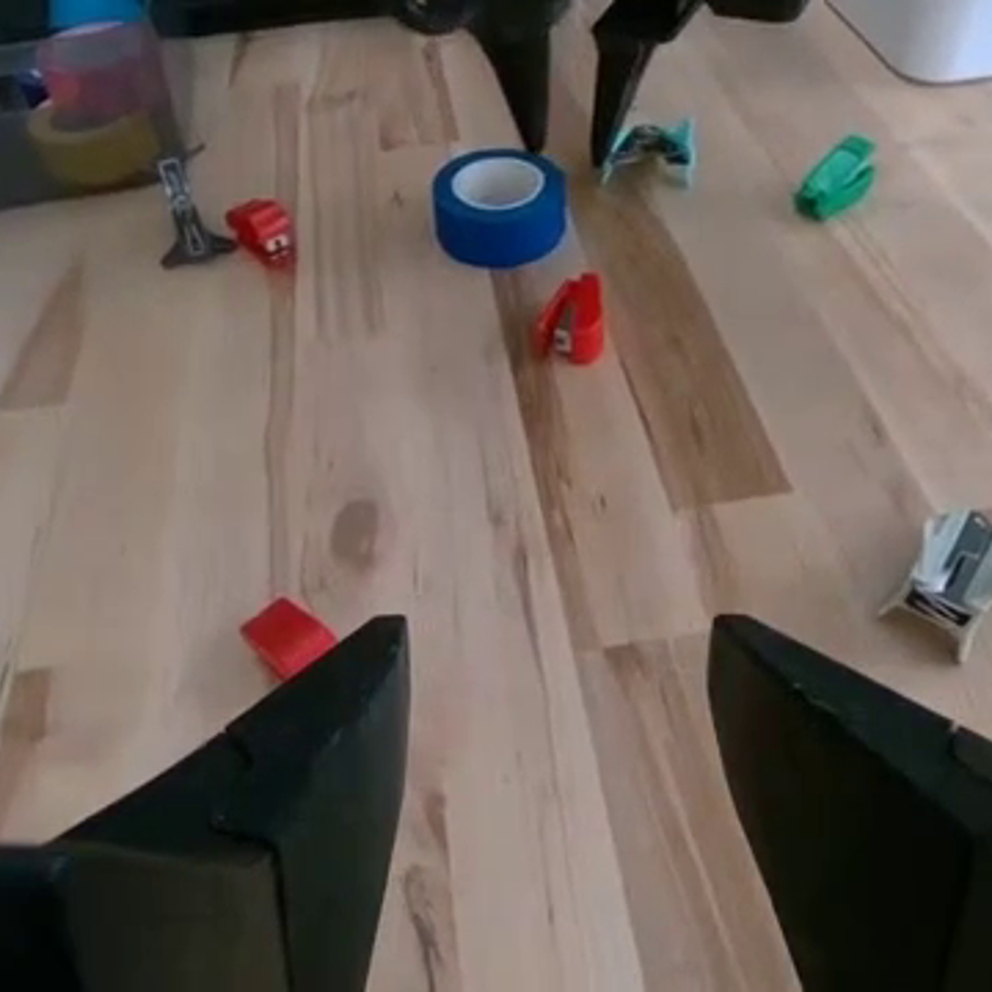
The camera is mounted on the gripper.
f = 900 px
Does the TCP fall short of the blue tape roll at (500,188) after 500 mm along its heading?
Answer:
No.
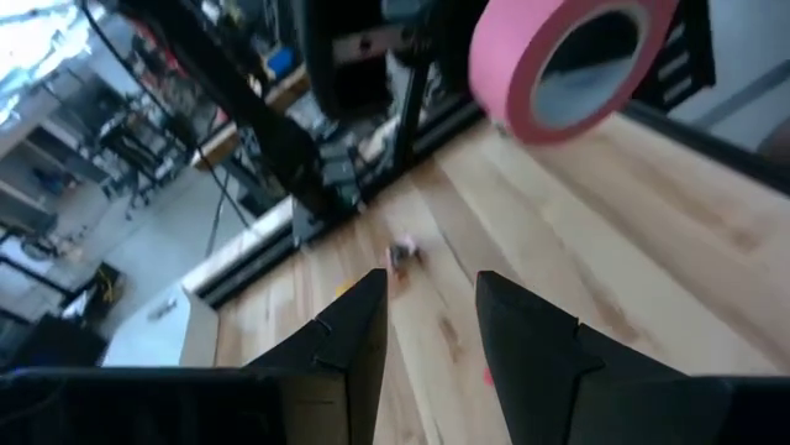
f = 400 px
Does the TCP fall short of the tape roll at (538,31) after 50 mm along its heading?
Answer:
No.
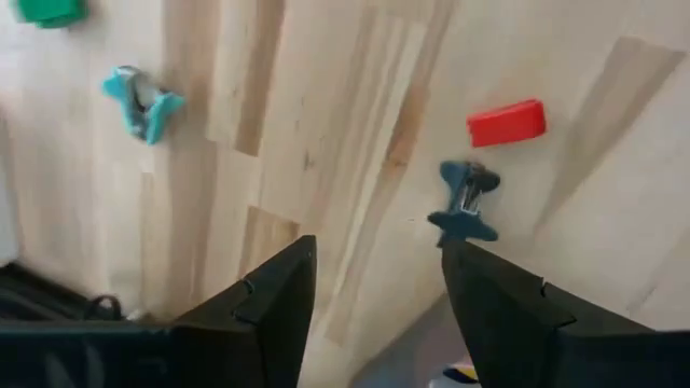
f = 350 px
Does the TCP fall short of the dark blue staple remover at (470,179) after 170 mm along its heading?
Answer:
No.
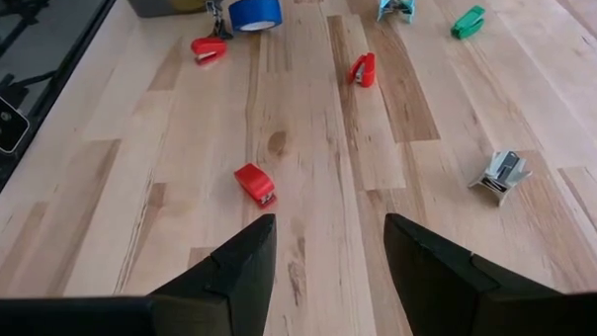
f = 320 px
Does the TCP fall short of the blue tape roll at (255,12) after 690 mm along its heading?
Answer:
No.
